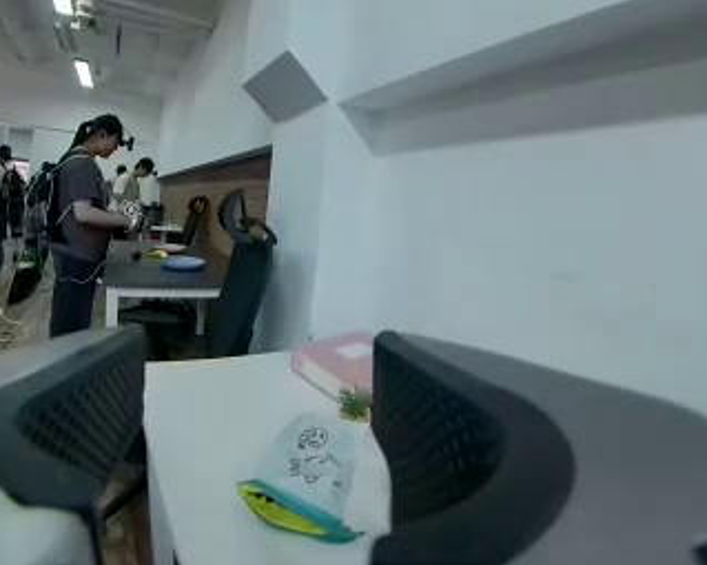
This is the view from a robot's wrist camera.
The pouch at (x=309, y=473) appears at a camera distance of seventeen inches.
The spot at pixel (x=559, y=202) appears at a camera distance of twenty-six inches.
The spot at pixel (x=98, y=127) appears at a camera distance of fifty-one inches.
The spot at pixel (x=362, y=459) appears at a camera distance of twenty-two inches.
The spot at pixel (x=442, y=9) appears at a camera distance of twenty-three inches.
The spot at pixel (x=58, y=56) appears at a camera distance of one hundred eight inches.
